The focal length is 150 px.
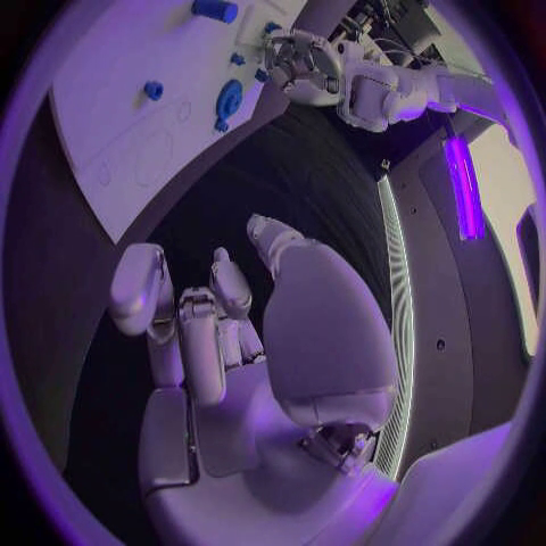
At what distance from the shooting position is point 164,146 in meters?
0.144

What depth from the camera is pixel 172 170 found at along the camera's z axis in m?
0.191

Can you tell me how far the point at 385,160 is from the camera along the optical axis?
2.076m

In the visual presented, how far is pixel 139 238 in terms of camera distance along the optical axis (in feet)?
0.676

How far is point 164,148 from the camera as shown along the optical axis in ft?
0.482

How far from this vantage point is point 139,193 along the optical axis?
149mm
